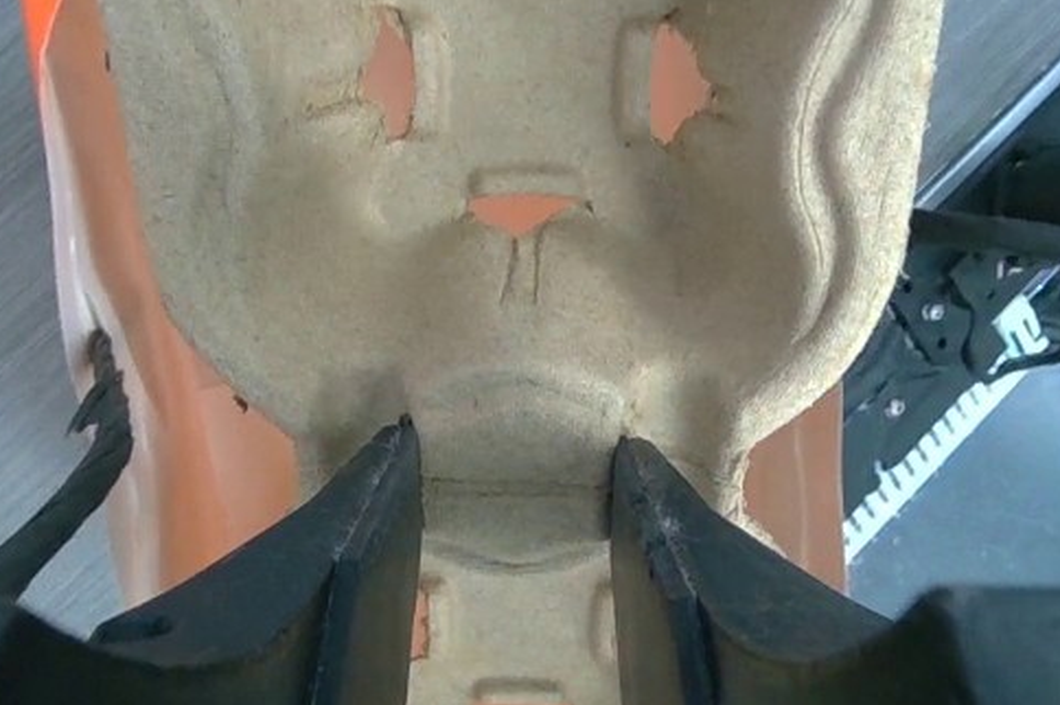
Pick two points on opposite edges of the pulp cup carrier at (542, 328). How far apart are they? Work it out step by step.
Actual size: about 9.7 cm
Edges: (178, 328), (872, 328)
Size in pixels = 872 - 178 = 694 px
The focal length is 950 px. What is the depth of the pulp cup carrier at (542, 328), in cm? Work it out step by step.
Distance from the camera = focal length * actual size / size in pixels = 950 * 9.7 / 694 = 13.3 cm
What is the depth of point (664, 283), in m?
0.15
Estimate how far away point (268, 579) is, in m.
0.09
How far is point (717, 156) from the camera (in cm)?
14.0
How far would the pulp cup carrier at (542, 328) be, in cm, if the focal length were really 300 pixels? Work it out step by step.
Distance from the camera = focal length * actual size / size in pixels = 300 * 9.7 / 694 = 4.2 cm
